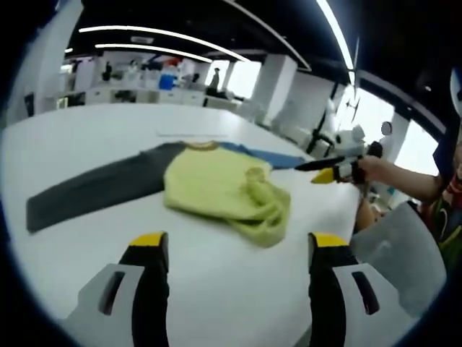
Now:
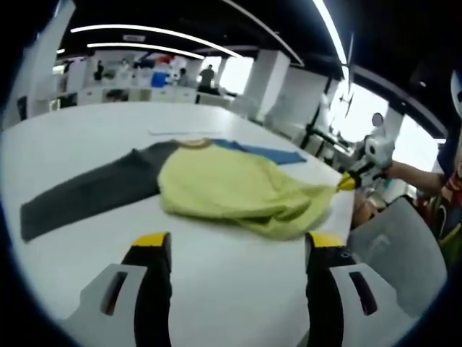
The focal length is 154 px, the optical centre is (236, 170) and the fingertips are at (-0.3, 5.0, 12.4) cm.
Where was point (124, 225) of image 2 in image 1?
[128, 219]
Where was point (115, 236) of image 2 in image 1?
[118, 230]
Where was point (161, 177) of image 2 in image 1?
[167, 175]
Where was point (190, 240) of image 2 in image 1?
[191, 237]
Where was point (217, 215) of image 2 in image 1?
[219, 214]
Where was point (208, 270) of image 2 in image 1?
[207, 266]
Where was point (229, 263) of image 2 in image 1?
[228, 261]
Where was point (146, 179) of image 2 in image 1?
[152, 177]
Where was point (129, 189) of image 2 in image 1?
[135, 186]
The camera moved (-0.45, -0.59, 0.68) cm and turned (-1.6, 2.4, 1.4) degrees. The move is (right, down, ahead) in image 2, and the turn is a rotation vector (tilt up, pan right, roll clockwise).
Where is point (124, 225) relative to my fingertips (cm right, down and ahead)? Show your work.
Match in image 1: (128, 219)
Lens distortion: too large to triangulate
Depth ≈ 16.0 cm
Right of the camera ≈ -15.6 cm
Down from the camera ≈ 7.6 cm
Offset = (right, down, depth) - fingertips = (-15.6, 7.6, 16.0) - (-0.3, 5.0, 12.4) = (-15.3, 2.6, 3.6) cm
Would closing now pinch that exact spot? no
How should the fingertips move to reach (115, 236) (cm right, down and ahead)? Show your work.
Match in image 1: (118, 230)
Lens distortion: too large to triangulate
Depth ≈ 13.9 cm
Right of the camera ≈ -15.8 cm
Down from the camera ≈ 8.6 cm
Offset = (right, down, depth) - fingertips = (-15.8, 8.6, 13.9) - (-0.3, 5.0, 12.4) = (-15.5, 3.6, 1.5) cm
Would closing now pinch that exact spot? no
